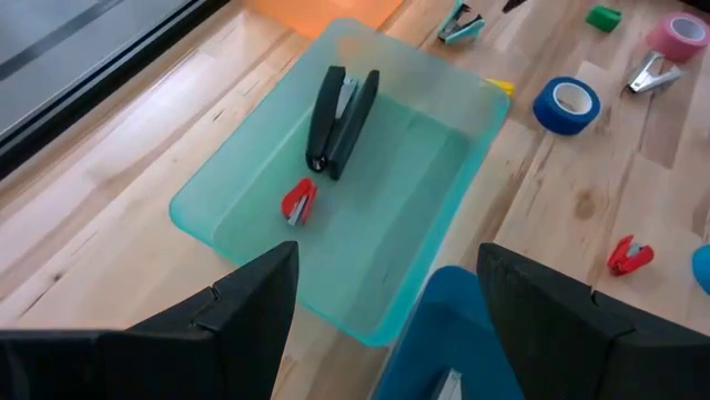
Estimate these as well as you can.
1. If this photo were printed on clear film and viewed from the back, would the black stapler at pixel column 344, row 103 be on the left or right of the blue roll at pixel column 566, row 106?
Right
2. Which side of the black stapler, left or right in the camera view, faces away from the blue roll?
Left
